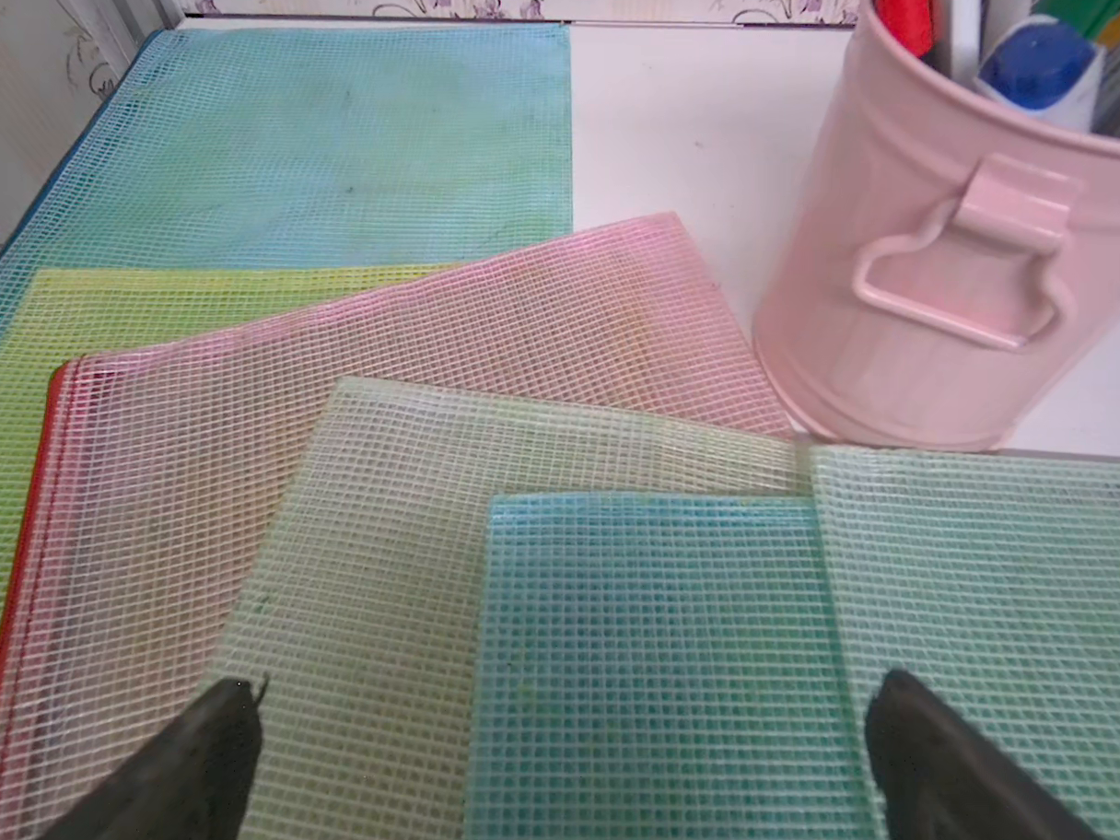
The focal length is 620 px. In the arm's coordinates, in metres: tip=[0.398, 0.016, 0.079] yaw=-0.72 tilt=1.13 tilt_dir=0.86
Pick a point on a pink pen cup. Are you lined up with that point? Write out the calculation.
Pink pen cup: pixel (984, 241)
Going straight down, the gripper lands at: (575, 757)
Error right in the picture ≈ 0.089 m
Error up in the picture ≈ 0.079 m
Picture right, in the arm's axes = (cos(yaw), sin(yaw)) = (cos(-0.72), sin(-0.72)) = (0.752, -0.659)
Picture up, in the arm's axes = (-sin(yaw), cos(yaw)) = (0.659, 0.752)
Move = error right × picture right + error up × picture up = 0.089 × (0.752, -0.659) + 0.079 × (0.659, 0.752) = (0.119, 0.001) m
New position = tip + move = (0.398, 0.016) + (0.119, 0.001) = (0.517, 0.017) m
Length of the move = √(0.119² + 0.001²) = 0.119 m
Lined up (within 0.02 m)? 0.119 ≥ 0.02, so no
